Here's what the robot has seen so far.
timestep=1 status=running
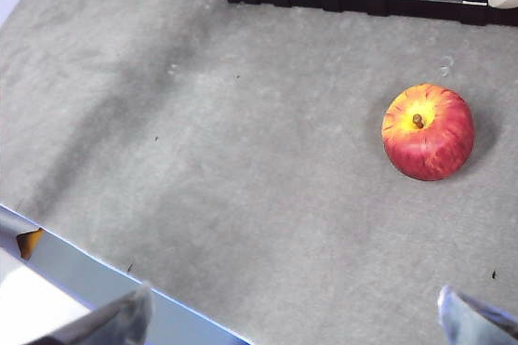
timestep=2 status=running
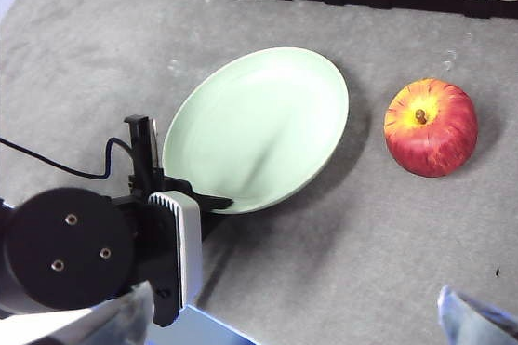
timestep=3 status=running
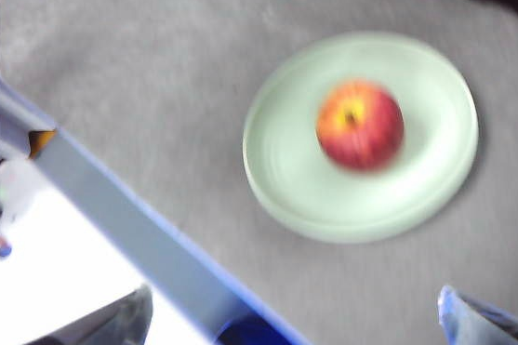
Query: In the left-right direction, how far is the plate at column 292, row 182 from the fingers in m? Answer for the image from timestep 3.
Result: 0.006 m to the left
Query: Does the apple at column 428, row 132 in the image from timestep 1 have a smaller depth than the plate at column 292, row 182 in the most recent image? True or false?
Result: true
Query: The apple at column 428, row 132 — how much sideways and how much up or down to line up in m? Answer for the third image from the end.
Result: 0.096 m to the right / 0.018 m up
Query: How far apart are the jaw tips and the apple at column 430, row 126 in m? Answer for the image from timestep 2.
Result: about 0.220 m
